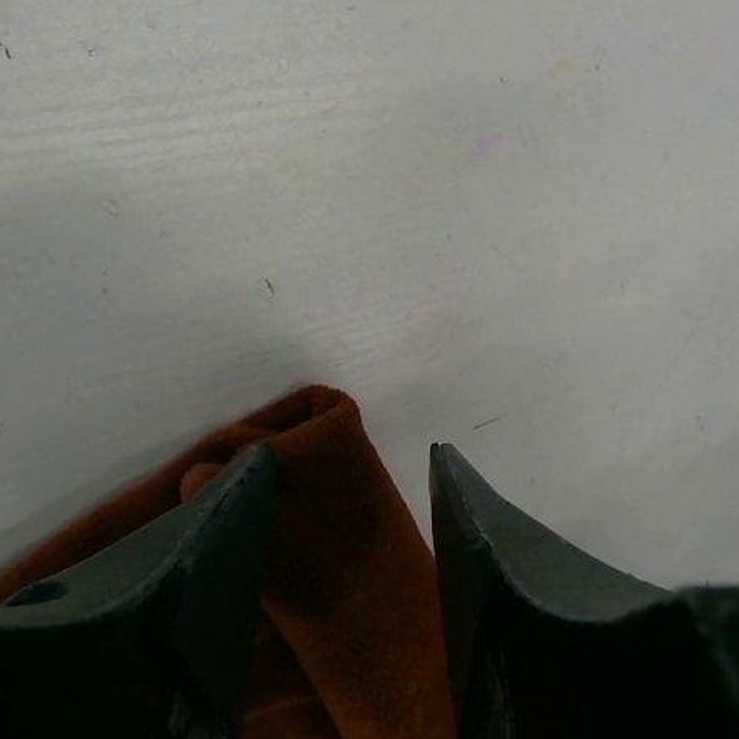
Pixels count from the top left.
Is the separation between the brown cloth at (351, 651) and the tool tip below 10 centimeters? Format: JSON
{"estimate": true}
